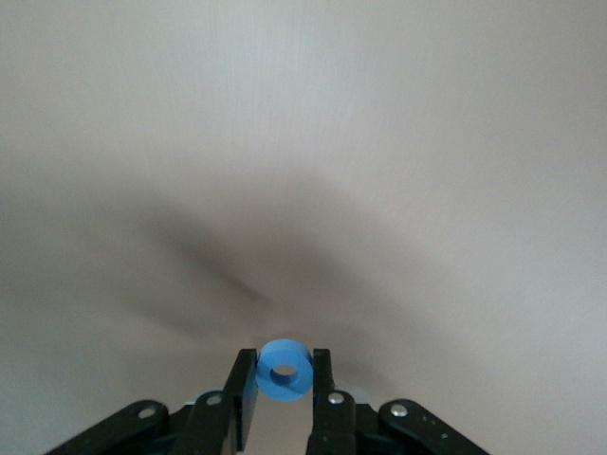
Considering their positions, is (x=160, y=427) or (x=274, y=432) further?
(x=274, y=432)

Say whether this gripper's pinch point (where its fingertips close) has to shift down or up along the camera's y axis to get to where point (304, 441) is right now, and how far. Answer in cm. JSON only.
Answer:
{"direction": "down", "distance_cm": 5.0}

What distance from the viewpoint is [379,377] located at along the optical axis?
0.627 feet

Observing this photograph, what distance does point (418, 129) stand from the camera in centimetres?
16.5

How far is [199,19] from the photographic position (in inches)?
5.86

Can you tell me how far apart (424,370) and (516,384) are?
0.054 meters

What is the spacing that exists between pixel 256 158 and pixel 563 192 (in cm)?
14.8

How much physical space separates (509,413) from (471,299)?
0.075 metres

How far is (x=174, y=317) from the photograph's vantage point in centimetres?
17.6

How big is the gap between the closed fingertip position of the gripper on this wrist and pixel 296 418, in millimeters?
46

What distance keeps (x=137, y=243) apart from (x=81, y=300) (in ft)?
0.128

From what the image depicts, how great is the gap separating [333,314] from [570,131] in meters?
0.141

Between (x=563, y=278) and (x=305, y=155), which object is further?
(x=563, y=278)

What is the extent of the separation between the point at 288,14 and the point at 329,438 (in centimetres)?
15.4

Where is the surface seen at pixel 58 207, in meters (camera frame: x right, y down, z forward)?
(-0.109, -0.011, 0.161)

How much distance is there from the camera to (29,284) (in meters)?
0.167

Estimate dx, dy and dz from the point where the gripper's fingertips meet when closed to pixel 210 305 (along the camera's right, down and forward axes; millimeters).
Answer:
(-36, -27, 12)

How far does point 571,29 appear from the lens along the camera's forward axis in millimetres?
160

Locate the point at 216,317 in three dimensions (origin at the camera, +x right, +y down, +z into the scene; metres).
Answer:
(-0.043, 0.041, 0.177)

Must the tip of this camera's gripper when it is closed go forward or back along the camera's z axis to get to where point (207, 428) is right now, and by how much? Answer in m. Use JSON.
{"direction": "back", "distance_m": 0.068}

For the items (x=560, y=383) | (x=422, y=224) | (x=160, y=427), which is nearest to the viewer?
(x=160, y=427)

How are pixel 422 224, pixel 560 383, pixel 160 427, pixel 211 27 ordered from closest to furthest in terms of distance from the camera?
pixel 160 427
pixel 211 27
pixel 422 224
pixel 560 383

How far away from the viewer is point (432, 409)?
7.76 inches

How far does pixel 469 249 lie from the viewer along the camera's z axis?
179 millimetres

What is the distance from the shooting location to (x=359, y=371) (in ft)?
0.621

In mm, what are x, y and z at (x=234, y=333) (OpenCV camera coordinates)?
(-35, 50, 180)

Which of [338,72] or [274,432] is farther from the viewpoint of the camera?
[274,432]
